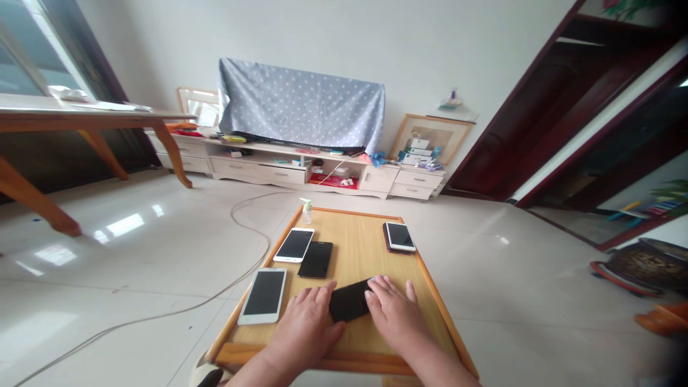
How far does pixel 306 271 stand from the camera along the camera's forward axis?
423mm

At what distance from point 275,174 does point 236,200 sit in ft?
1.693

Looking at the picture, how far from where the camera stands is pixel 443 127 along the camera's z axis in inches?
69.69

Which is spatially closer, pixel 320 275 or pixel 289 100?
pixel 320 275

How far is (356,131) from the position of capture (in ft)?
5.182

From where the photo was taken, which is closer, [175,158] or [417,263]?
[417,263]

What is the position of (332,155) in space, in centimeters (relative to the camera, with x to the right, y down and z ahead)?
(-13.4, -58.1, 172.8)

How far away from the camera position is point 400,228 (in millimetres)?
610

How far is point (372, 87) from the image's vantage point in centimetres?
138.5

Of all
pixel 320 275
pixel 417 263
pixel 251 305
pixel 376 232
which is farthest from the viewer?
pixel 376 232

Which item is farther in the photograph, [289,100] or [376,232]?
[289,100]

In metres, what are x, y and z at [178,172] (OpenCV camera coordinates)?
(-1.524, -0.322, 1.569)

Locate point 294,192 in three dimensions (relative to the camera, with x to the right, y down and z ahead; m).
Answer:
(-0.521, -0.083, 1.758)

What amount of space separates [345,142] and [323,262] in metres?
1.530

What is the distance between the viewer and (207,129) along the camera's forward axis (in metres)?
1.766

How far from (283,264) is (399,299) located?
0.931ft

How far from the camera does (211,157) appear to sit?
70.13 inches

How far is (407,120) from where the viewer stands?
172.6 centimetres

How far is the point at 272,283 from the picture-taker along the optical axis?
379mm

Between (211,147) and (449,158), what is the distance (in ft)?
8.367

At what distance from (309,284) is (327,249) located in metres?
0.125

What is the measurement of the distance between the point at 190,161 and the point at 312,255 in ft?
7.220

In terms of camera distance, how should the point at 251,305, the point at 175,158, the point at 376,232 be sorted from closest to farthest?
the point at 251,305 < the point at 376,232 < the point at 175,158
